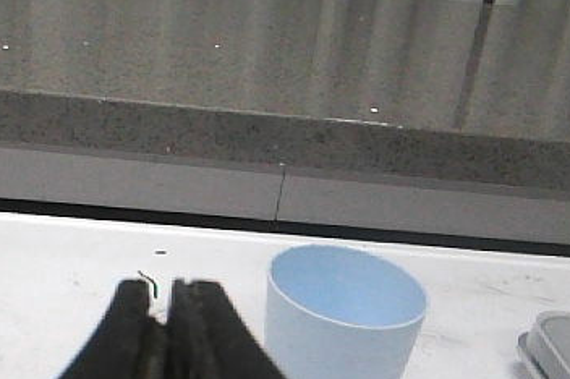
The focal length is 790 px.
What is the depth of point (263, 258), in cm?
56.6
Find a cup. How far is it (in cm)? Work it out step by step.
Position in the image: (342, 340)
Edge pixels: (266, 310), (404, 365)
Span in the image = sqrt((404 - 266)**2 + (365 - 310)**2) = 149 px
Actual span ~ 6.7 cm
Distance = focal length * actual span / span in the image = 790 * 6.7 / 149 = 35.5 cm
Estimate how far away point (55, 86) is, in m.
0.579
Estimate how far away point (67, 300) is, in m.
0.489
